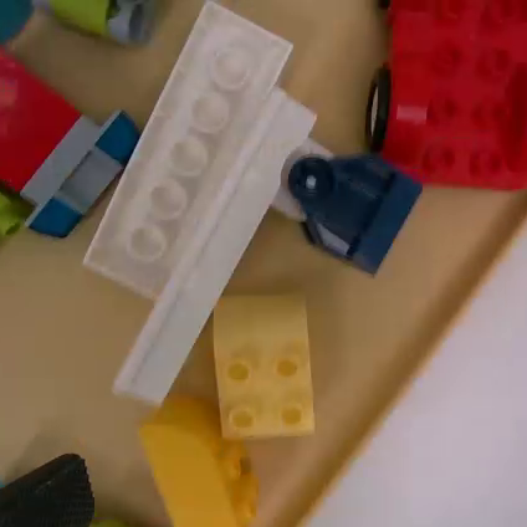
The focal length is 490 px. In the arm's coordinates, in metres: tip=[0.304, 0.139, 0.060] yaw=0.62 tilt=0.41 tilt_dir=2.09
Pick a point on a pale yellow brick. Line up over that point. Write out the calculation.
Pale yellow brick: at (265, 368)
Going straight down, the gripper lands at: (317, 394)
Gap right in the image: about -0.017 m
Gap up in the image: about 0.009 m
Image right, in the arm's axes = (cos(yaw), sin(yaw)) = (cos(0.62), sin(0.62)) = (0.814, 0.581)
Image up, in the arm's axes = (-sin(yaw), cos(yaw)) = (-0.581, 0.814)
Move = gap right * image right + gap up * image up = -0.017 * (0.814, 0.581) + 0.009 * (-0.581, 0.814) = (-0.019, -0.003) m
Goal = tip + move = (0.304, 0.139) + (-0.019, -0.003) = (0.285, 0.136) m
Length of the move = sqrt((-0.019)^2 + (-0.003)^2) = 0.019 m
Lined up before moving (within 0.02 m)? 0.019 < 0.02, so yes
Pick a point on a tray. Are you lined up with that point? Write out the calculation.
Tray: at (394, 354)
Going straight down, the gripper lands at: (317, 394)
Gap right in the image: about 0.031 m
Gap up in the image: about 0.010 m
Image right, in the arm's axes = (cos(yaw), sin(yaw)) = (cos(0.62), sin(0.62)) = (0.814, 0.581)
Image up, in the arm's axes = (-sin(yaw), cos(yaw)) = (-0.581, 0.814)
Move = gap right * image right + gap up * image up = 0.031 * (0.814, 0.581) + 0.010 * (-0.581, 0.814) = (0.019, 0.026) m
Goal = tip + move = (0.304, 0.139) + (0.019, 0.026) = (0.323, 0.165) m
Length of the move = sqrt(0.019^2 + 0.026^2) = 0.032 m
Lined up (within 0.02 m)? 0.032 >= 0.02, so no
